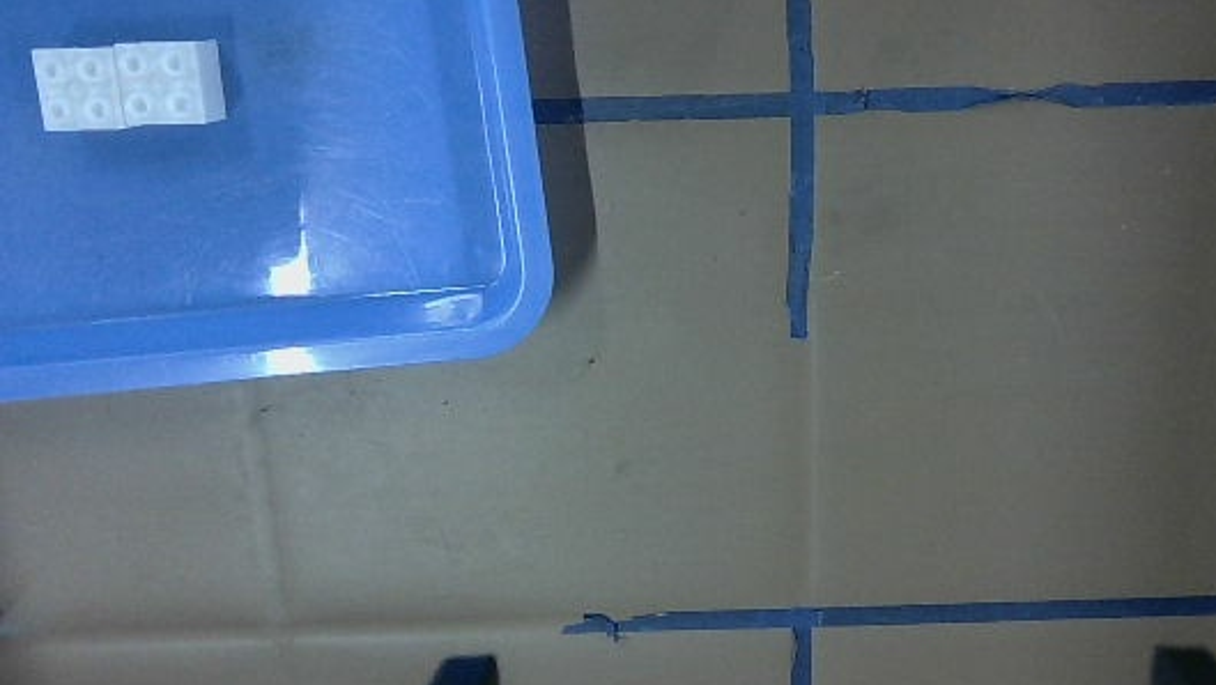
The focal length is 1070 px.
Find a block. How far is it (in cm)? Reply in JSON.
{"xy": [74, 77], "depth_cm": 41.6}
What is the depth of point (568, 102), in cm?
44.0
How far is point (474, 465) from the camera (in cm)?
48.1
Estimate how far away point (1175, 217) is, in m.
0.456
